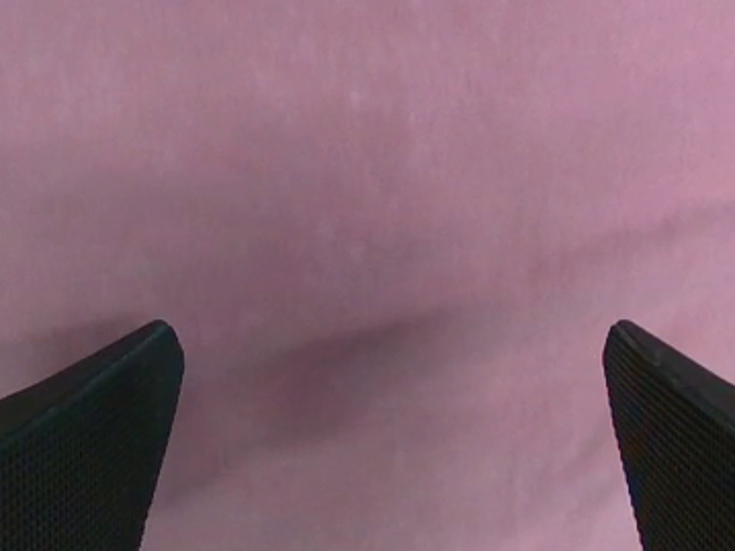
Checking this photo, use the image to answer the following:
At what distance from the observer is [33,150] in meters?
0.148

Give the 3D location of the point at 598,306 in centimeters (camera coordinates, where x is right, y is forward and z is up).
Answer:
(5.5, 18.8, -0.7)

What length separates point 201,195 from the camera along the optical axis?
15.8 centimetres

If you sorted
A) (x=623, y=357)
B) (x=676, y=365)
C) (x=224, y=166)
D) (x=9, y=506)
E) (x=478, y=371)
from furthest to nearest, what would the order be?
(x=478, y=371) > (x=224, y=166) > (x=623, y=357) > (x=676, y=365) > (x=9, y=506)

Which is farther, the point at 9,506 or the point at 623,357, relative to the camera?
the point at 623,357

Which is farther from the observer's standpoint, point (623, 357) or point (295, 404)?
point (295, 404)

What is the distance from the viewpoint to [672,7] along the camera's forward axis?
7.03 inches

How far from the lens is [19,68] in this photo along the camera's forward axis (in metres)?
0.145

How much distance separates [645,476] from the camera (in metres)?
0.123

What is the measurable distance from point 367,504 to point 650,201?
9.6cm

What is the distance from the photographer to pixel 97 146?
151mm

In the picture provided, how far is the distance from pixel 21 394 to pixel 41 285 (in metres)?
0.048

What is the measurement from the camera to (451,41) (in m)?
0.166

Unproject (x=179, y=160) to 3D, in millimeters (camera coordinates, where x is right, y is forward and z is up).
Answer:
(-36, 155, 22)

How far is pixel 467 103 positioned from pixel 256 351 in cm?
6.8

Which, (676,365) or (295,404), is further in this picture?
(295,404)

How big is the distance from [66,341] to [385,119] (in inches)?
2.99

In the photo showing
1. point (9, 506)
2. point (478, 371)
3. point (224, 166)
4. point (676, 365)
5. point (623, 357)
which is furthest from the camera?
point (478, 371)

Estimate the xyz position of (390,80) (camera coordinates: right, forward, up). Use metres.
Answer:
(0.005, 0.164, 0.040)

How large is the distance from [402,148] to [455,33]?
0.087ft

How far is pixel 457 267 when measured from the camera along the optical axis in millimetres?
176

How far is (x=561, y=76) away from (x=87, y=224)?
0.341 feet

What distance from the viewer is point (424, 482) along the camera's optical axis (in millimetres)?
184
